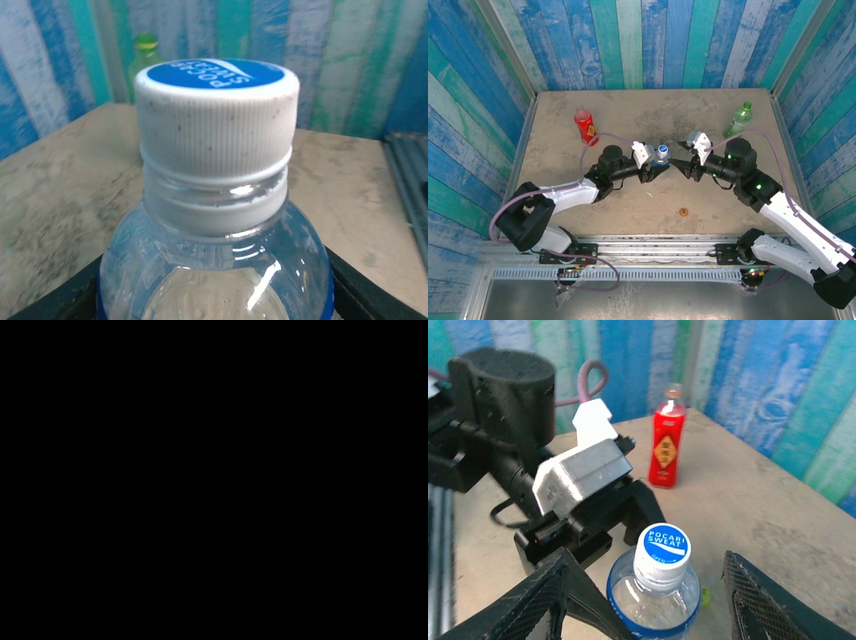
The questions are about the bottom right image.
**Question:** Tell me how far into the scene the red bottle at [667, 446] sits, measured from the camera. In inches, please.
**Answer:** 19.5 inches

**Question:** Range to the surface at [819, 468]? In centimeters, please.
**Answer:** 58.9 centimeters

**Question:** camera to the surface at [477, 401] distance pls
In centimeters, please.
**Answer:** 18.7 centimeters

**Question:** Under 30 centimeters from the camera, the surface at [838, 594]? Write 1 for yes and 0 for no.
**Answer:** 0

